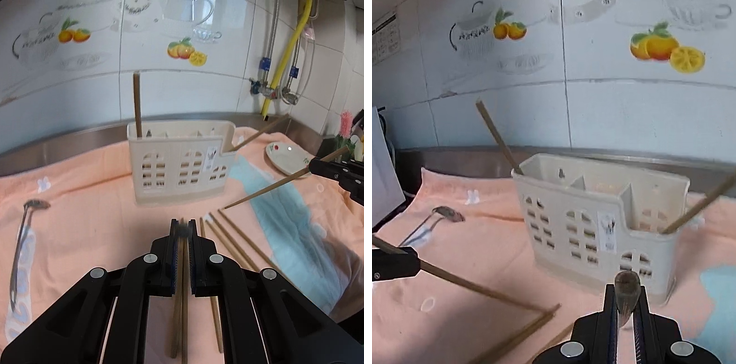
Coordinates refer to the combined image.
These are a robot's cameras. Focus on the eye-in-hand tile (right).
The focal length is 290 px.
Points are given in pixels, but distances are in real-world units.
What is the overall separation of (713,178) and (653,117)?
120 millimetres

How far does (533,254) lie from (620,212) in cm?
20.2

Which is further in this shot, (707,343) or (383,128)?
(383,128)

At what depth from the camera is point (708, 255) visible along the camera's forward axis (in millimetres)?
353

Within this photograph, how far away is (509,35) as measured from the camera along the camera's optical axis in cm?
42.4

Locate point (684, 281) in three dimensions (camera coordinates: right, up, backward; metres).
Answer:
(0.162, -0.126, -0.322)

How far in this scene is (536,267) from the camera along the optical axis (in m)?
0.394

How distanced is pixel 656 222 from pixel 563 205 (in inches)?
4.26

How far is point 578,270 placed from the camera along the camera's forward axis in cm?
33.7

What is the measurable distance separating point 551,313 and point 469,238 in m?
0.223

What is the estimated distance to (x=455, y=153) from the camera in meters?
0.566

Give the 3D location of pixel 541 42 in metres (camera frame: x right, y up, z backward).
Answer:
(-0.030, 0.214, -0.407)

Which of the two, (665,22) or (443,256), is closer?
(665,22)

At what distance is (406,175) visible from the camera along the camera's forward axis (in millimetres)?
694

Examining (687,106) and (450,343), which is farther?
(687,106)

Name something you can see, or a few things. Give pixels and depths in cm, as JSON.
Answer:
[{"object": "beige holder", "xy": [599, 231], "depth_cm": 28.6}]

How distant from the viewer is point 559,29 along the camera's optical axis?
38.5 cm

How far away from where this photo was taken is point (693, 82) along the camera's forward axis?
33.3 cm
